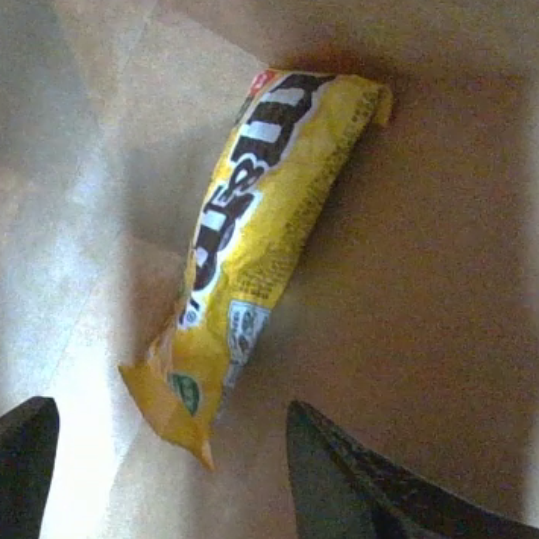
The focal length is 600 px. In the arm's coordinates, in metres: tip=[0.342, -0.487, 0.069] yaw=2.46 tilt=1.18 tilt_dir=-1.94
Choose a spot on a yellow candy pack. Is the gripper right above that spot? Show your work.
Yellow candy pack: pixel (264, 236)
Spot straight below the gripper: (283, 429)
Error right in the picture ≈ 0.012 m (as if seen from straight overhead; perspective puts the point's pixel left of the landing spot)
Error up in the picture ≈ 0.051 m
Picture right, in the arm's axes = (cos(yaw), sin(yaw)) = (cos(2.46), sin(2.46)) = (-0.777, 0.630)
Picture up, in the arm's axes = (-sin(yaw), cos(yaw)) = (-0.630, -0.777)
Move = error right × picture right + error up × picture up = 0.012 × (-0.777, 0.630) + 0.051 × (-0.630, -0.777) = (-0.041, -0.032) m
Target = tip + move = (0.342, -0.487) + (-0.041, -0.032) = (0.301, -0.519) m
Length of the move = √((-0.041)² + (-0.032)²) = 0.052 m
Lined up (within 0.02 m)? 0.052 ≥ 0.02, so no
